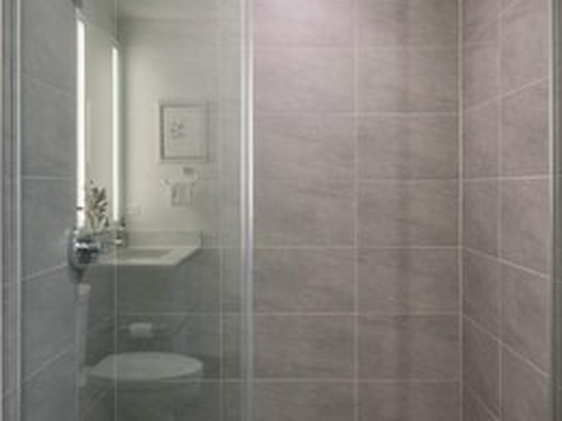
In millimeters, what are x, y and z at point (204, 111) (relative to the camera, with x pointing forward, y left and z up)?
(2096, 212, 274)

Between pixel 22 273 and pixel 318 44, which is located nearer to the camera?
pixel 22 273

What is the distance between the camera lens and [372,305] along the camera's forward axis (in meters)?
3.51

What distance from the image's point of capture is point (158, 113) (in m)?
2.09

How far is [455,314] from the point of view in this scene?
3.51 metres

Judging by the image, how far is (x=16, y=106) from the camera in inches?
83.7

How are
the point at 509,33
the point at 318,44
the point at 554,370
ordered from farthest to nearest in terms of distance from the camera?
the point at 318,44 > the point at 509,33 > the point at 554,370

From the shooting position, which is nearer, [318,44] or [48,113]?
[48,113]

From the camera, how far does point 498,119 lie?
289 cm

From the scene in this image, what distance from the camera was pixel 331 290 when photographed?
138 inches

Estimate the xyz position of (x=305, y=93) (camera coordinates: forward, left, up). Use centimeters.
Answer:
(349, -11, 53)

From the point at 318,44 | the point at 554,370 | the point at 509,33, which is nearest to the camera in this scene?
the point at 554,370

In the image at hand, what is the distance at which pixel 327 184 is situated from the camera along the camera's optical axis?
11.5 feet

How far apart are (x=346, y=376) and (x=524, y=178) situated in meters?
1.39

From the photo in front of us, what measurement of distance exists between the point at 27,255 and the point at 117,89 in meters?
0.54

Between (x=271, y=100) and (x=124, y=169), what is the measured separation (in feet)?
4.91

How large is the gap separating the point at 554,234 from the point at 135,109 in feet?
3.89

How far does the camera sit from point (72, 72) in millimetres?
2122

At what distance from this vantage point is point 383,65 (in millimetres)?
3489

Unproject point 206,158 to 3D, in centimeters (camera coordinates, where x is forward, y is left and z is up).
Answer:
(210, 21, 14)

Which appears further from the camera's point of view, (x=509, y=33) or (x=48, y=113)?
(x=509, y=33)

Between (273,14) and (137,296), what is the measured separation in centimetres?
182

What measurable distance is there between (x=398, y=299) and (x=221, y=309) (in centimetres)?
154
